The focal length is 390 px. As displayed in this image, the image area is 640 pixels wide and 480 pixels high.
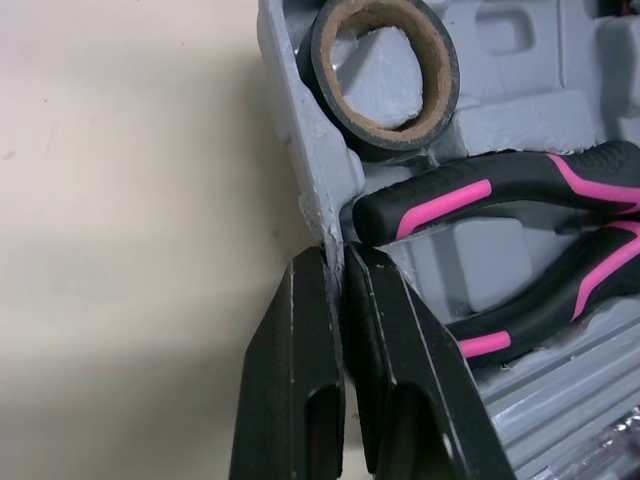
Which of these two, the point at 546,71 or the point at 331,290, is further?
the point at 546,71

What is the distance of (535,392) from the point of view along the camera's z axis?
0.358 ft

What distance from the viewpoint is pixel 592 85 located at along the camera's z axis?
5.43 inches

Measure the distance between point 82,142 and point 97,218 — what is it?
0.073ft

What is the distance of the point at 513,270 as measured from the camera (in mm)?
120

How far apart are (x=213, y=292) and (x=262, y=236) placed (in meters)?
0.021

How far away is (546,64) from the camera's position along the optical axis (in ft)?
0.431

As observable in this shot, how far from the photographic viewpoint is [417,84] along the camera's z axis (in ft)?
0.346

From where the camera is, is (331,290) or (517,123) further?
(517,123)

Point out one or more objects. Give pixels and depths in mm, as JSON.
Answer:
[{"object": "black tape roll", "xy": [330, 90], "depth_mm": 92}]

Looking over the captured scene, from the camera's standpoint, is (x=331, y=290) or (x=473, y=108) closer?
(x=331, y=290)

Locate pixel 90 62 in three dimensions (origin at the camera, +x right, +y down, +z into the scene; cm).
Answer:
(-6.7, -5.1, 11.3)

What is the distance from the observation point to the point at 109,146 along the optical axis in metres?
0.111

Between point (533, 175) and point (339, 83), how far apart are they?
5.8cm

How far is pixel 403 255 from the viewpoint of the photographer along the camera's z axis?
0.358ft

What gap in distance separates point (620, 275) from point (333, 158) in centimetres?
9.9

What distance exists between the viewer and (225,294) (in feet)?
0.368

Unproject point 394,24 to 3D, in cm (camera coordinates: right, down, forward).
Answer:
(2.0, -5.6, 10.2)
